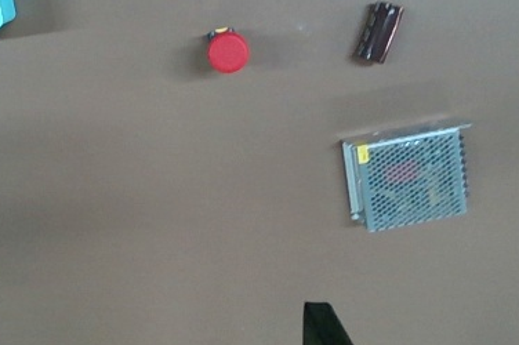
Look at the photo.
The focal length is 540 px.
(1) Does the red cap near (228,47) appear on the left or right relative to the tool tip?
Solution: right
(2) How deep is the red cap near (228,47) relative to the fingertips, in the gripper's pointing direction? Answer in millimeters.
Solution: 347 millimeters
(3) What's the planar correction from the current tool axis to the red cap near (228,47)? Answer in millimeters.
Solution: right by 53 millimeters / up by 95 millimeters
